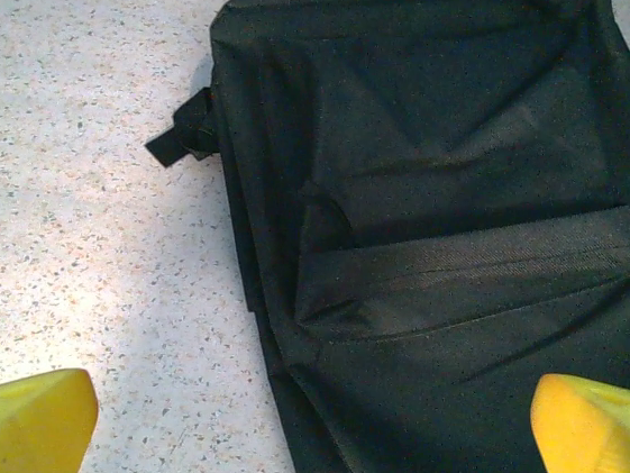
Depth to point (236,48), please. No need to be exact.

The camera is 29 centimeters from point (236,48).

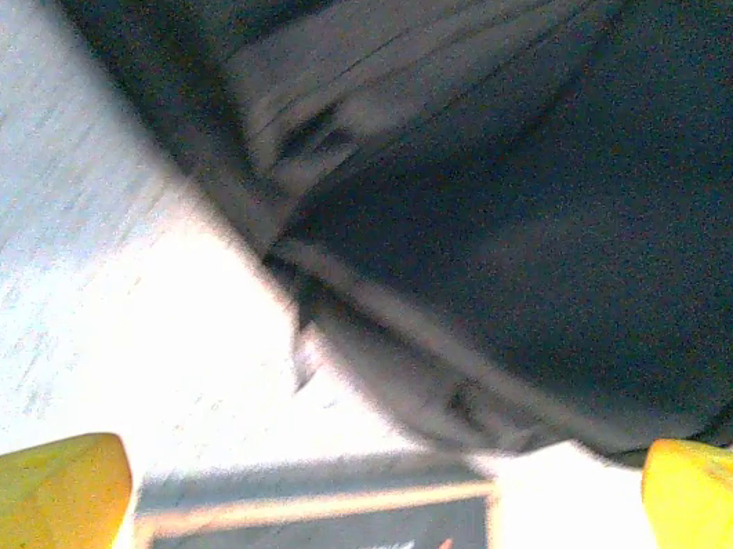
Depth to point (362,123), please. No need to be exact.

The camera is 20 centimeters from point (362,123).

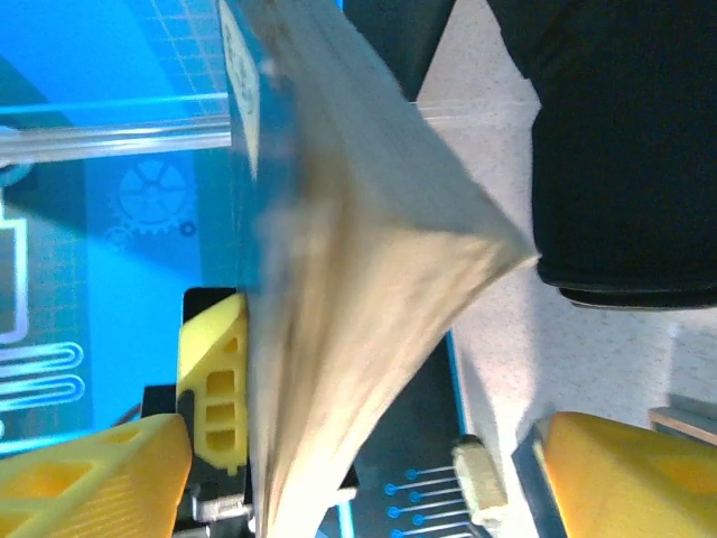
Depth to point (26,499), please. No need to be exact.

The camera is 6 centimeters from point (26,499).

